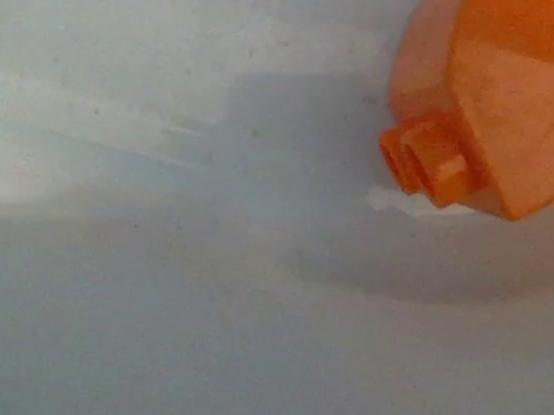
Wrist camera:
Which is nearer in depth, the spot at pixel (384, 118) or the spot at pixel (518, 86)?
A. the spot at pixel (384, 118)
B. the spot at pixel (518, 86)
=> B. the spot at pixel (518, 86)
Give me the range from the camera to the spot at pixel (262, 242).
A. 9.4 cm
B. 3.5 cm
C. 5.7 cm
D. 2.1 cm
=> A. 9.4 cm
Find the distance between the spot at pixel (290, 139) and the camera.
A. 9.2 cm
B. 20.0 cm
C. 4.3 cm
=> A. 9.2 cm
